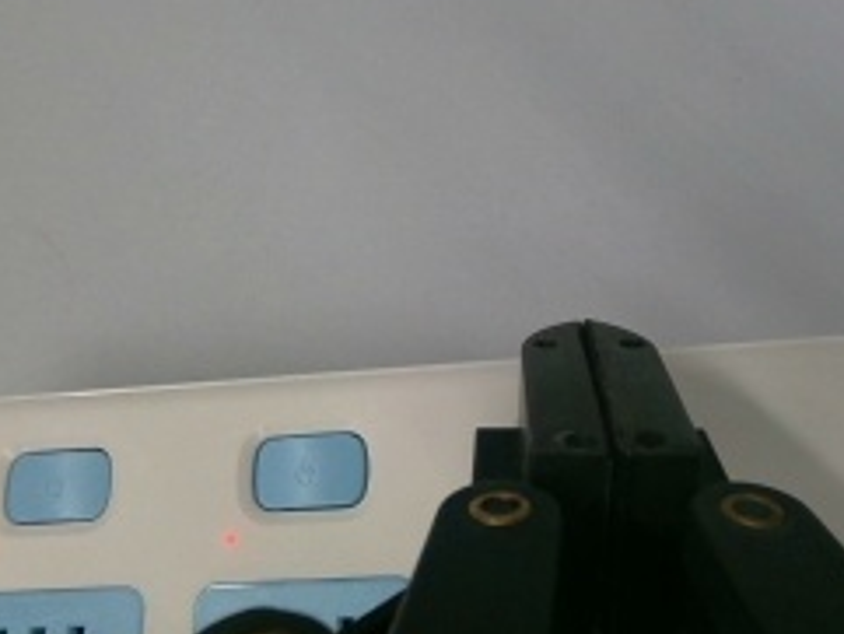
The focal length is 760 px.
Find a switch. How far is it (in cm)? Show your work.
Position in the image: (57, 492)
Edges: (59, 450), (59, 520)
Span in pixels = 520 − 450 = 70 px
Physical span ≈ 1.1 cm
Depth = focal length × physical span ÷ span in pixels = 760 × 1.1 ÷ 70 = 11.9 cm
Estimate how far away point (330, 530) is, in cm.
11.1
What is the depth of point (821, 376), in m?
0.108
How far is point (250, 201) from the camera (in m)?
0.159
